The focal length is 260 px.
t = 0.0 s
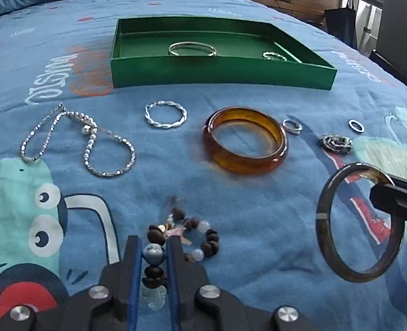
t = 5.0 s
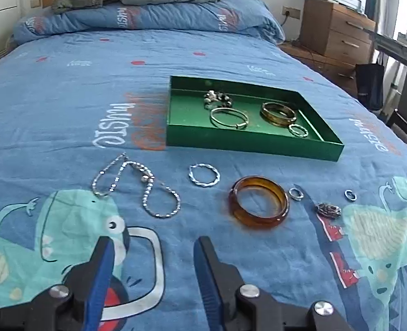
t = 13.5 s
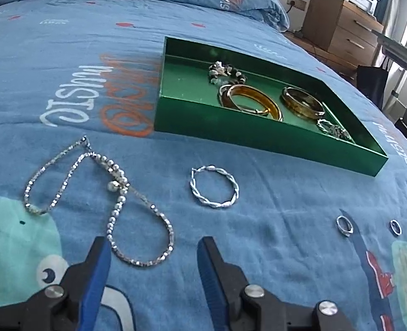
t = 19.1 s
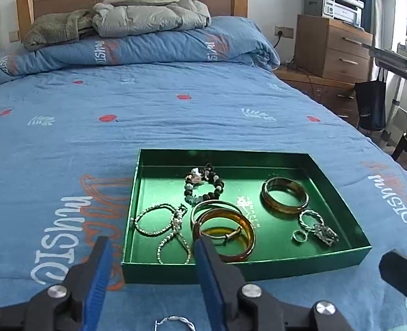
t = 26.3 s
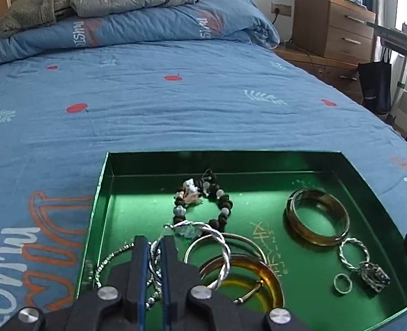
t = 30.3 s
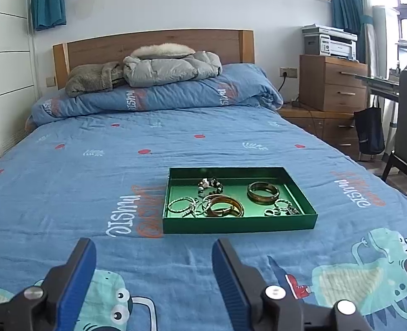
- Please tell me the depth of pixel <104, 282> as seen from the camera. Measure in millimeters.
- 342 millimetres
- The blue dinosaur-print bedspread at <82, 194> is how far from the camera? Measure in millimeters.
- 576 millimetres
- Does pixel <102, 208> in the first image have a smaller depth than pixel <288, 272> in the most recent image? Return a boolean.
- True
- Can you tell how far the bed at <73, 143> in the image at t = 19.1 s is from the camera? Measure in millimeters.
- 462 millimetres
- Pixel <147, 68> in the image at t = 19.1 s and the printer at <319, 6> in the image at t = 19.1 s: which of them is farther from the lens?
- The printer at <319, 6> in the image at t = 19.1 s
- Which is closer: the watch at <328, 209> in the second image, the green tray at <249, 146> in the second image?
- The watch
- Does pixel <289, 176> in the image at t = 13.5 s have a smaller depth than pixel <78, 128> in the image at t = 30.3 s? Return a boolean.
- True
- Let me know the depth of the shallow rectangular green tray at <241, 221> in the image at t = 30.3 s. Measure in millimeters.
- 452 millimetres
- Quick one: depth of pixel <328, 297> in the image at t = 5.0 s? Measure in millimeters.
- 222 millimetres
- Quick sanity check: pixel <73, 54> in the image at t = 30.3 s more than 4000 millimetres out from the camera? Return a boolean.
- False
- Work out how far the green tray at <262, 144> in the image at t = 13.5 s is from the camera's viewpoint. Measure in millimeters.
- 248 millimetres
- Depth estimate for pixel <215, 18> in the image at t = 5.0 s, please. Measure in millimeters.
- 1262 millimetres
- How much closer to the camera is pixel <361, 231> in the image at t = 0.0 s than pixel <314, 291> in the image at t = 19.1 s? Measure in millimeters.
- 70 millimetres
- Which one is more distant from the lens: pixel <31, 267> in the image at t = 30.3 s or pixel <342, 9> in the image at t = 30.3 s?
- Pixel <342, 9> in the image at t = 30.3 s
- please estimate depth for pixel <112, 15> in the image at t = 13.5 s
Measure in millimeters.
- 606 millimetres
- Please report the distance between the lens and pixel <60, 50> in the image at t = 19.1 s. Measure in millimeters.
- 1011 millimetres
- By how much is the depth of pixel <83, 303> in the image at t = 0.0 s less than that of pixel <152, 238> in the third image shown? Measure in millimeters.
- 95 millimetres
